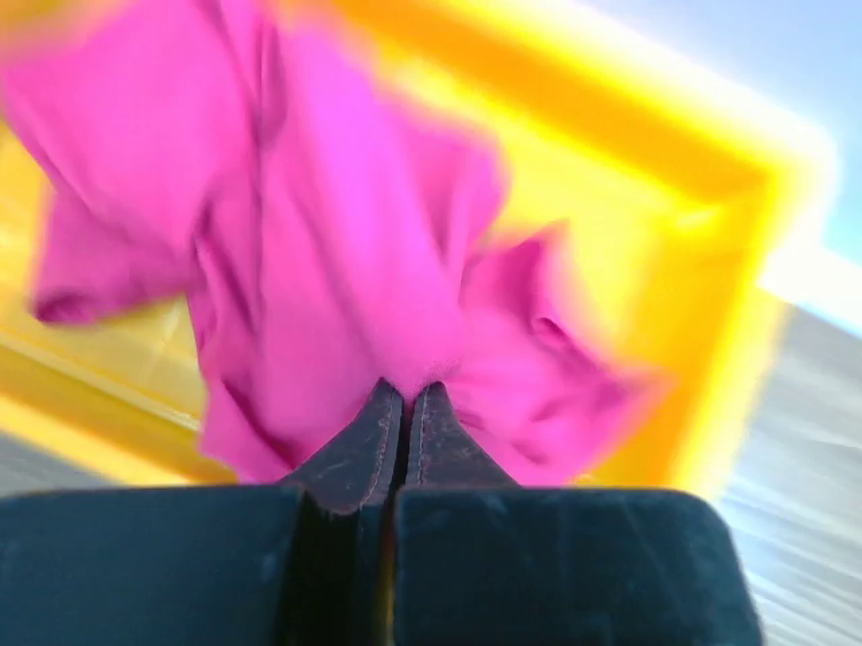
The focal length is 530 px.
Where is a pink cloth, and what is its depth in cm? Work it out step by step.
Position in the image: (229, 164)
Edge pixels: (36, 47), (568, 478)
Size in pixels = sqrt((568 - 36)^2 + (478 - 47)^2) = 685 px
True size: about 30.7 cm
Distance from the camera = focal length * true size / size in pixels = 530 * 30.7 / 685 = 23.8 cm
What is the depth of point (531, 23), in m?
0.23
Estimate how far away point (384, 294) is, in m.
0.16
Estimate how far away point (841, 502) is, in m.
0.29
